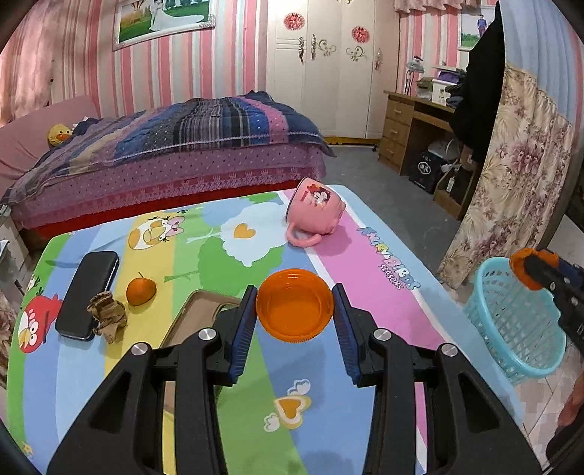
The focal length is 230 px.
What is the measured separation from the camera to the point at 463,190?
50.27 inches

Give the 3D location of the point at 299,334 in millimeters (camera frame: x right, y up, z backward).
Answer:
(4, -48, -108)

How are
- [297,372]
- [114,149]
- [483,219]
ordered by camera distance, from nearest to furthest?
1. [297,372]
2. [483,219]
3. [114,149]

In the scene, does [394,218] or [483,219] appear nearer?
[483,219]

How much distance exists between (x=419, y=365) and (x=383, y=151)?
2358mm

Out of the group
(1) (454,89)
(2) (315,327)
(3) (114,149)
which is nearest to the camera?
(2) (315,327)

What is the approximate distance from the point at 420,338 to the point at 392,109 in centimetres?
216.3

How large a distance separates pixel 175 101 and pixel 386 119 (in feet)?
7.918

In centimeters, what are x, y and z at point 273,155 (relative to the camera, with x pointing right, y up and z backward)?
(-8.4, 37.1, -100.6)

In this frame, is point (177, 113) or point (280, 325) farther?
point (177, 113)

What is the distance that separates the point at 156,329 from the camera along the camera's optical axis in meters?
0.219

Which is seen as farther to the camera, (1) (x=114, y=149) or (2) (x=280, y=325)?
(1) (x=114, y=149)

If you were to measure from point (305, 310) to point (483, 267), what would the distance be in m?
0.349

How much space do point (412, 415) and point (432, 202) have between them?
1.845 meters

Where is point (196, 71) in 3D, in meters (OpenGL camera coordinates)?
(-1.139, 1.967, -2.049)

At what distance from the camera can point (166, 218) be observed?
36.1 cm

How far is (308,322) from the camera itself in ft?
0.358

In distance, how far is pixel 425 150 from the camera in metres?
1.707

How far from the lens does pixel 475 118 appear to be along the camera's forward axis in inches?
35.07

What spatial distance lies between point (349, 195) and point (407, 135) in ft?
5.515

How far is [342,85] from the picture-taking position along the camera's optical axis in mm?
2072

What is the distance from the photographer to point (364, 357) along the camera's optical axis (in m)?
0.067

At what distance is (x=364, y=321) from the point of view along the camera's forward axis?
3.35 inches
